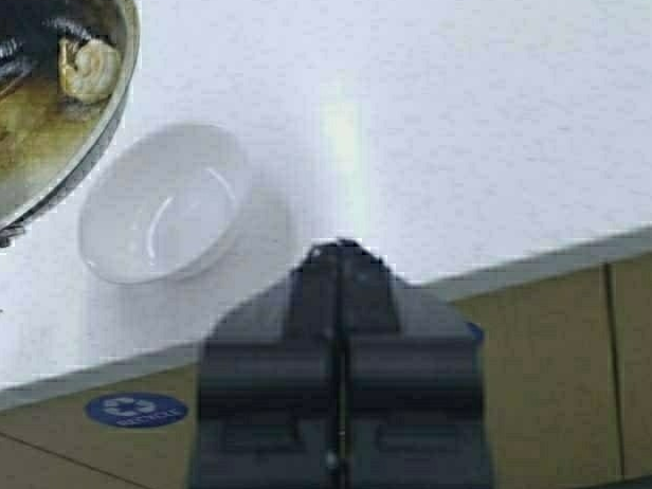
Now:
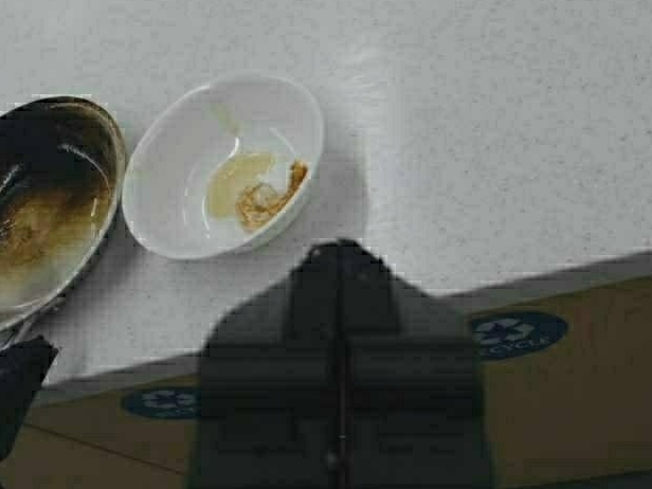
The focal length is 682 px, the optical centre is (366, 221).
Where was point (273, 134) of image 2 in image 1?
[212, 174]
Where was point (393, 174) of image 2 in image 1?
[312, 207]
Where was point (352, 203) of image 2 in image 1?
[277, 233]
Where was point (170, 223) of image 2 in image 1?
[122, 252]
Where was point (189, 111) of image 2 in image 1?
[140, 154]
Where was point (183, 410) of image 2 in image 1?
[143, 418]
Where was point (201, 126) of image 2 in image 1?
[151, 167]
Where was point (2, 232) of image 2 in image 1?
out of view
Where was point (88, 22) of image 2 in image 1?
hidden
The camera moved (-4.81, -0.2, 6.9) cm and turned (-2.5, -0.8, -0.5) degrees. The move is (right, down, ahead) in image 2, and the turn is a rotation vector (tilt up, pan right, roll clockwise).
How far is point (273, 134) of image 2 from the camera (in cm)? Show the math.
In image 1: (212, 174)
Lens distortion: small
Without the rotation = (212, 174) rotated by (2.5, 0.8, 0.5) degrees = (222, 143)
Disparity in x = 222 − 273 = -51 px
Pixels from centre = 222 − 366 = -144 px
Depth = (focal length × move right − pixels from centre × move ahead) / disparity = (682 × (-4.81) − (-144) × 6.9) / (-51) = (-3280.42 − (-993.6)) / (-51) = -2286.82 / (-51) = 44.8 cm
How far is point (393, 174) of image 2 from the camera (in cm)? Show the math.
In image 1: (312, 207)
Lens distortion: small
Without the rotation = (312, 207) rotated by (2.5, 0.8, 0.5) degrees = (322, 177)
Disparity in x = 322 − 393 = -71 px
Pixels from centre = 322 − 366 = -44 px
Depth = (focal length × move right − pixels from centre × move ahead) / disparity = (682 × (-4.81) − (-44) × 6.9) / (-71) = (-3280.42 − (-303.6)) / (-71) = -2976.82 / (-71) = 41.9 cm
